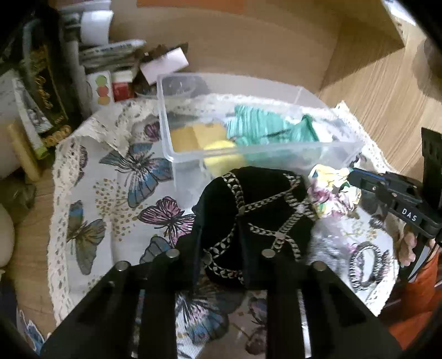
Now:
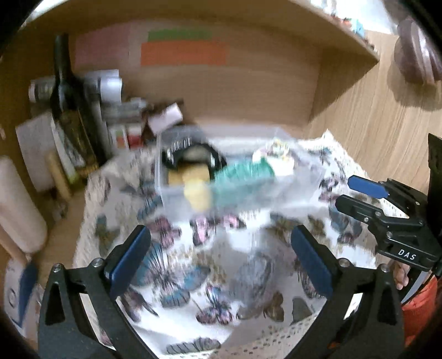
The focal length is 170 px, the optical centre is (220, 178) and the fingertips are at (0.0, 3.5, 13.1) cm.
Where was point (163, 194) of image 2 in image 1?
[173, 159]
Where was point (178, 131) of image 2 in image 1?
[185, 75]
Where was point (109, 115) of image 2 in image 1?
[90, 57]
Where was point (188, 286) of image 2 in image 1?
[224, 307]
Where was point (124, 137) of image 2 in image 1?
[108, 86]
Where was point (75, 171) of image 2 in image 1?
[42, 140]
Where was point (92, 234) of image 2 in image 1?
[64, 232]
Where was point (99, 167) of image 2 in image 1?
[72, 131]
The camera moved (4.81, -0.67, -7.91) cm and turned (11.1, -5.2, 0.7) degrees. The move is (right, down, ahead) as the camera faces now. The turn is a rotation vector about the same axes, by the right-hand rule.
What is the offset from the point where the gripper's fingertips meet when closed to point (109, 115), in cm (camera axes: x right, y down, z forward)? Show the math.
Same point in image 1: (90, 57)
Lens distortion: too large to triangulate
Estimated depth ≈ 23.6 cm
Right of the camera ≈ -19.6 cm
Down from the camera ≈ -11.1 cm
Offset = (right, down, depth) − fingertips = (-19.6, -11.1, 23.6) − (0.0, 3.5, 13.1) = (-19.6, -14.6, 10.5) cm
If I closed now, would that point be between the fingertips? no
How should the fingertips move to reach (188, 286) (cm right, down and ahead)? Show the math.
Same point in image 1: (224, 307)
Lens distortion: large, but it has little effect on this depth
Corrected for the turn = (224, 307) rotated by (-11.1, 5.2, -0.7) degrees = (244, 370)
Parallax in y = 370 − 286 = 84 px
Pixels from centre = 370 − 178 = 192 px
Depth = (focal length × move down − pixels from centre × move ahead) / parallax = (170 × (-0.67) − 192 × (-7.91)) / 84 = (-113.9 − (-1518.72)) / 84 = 1404.82 / 84 = 16.7 cm
Right of the camera ≈ -3.8 cm
Down from the camera ≈ 12.6 cm
Offset = (right, down, depth) − fingertips = (-3.8, 12.6, 16.7) − (0.0, 3.5, 13.1) = (-3.8, 9.1, 3.6) cm
If I closed now, would that point be between the fingertips? no
